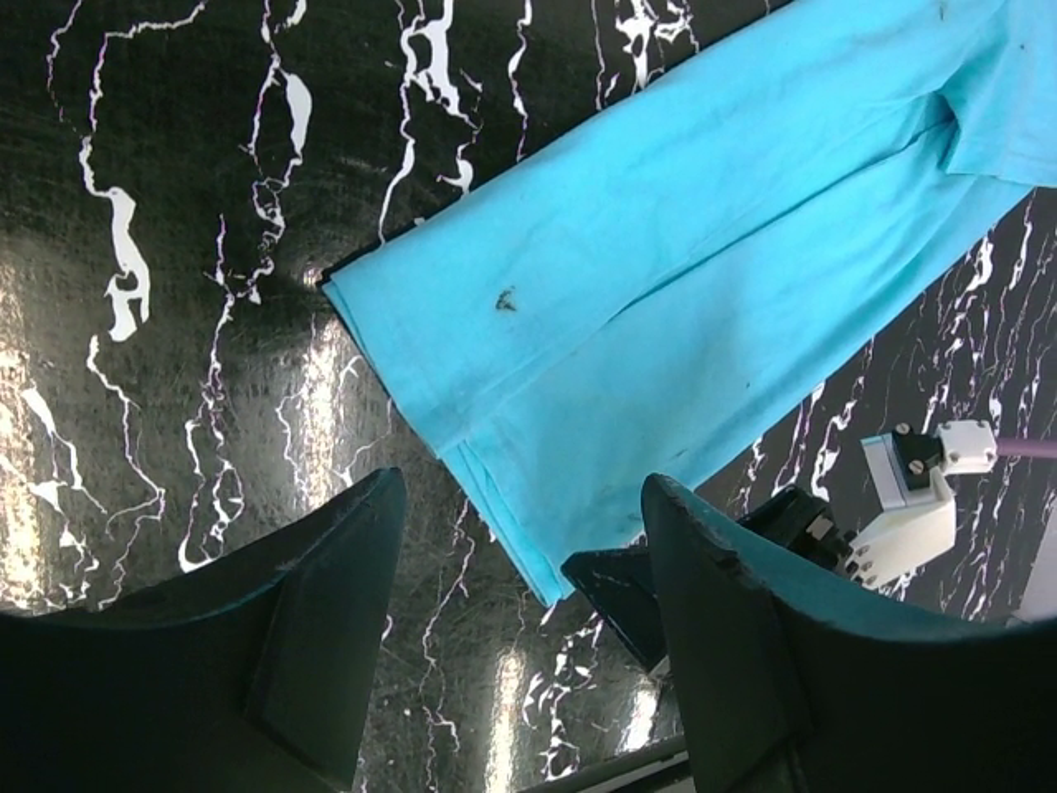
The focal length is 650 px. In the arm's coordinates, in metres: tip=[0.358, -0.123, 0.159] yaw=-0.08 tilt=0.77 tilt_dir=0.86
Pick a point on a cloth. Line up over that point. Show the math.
Cloth: pixel (611, 318)
Going straight down, the gripper lands at: (353, 366)
Gap right in the image ~ 0.128 m
Gap up in the image ~ 0.014 m
Image right, in the arm's axes = (cos(yaw), sin(yaw)) = (cos(-0.08), sin(-0.08)) = (0.997, -0.080)
Image up, in the arm's axes = (-sin(yaw), cos(yaw)) = (0.080, 0.997)
Move = gap right * image right + gap up * image up = 0.128 * (0.997, -0.080) + 0.014 * (0.080, 0.997) = (0.129, 0.004) m
New position = tip + move = (0.358, -0.123) + (0.129, 0.004) = (0.487, -0.119) m
Length of the move = sqrt(0.129**2 + 0.004**2) = 0.129 m
Lined up before the move (within 0.02 m)? 0.129 >= 0.02, so no
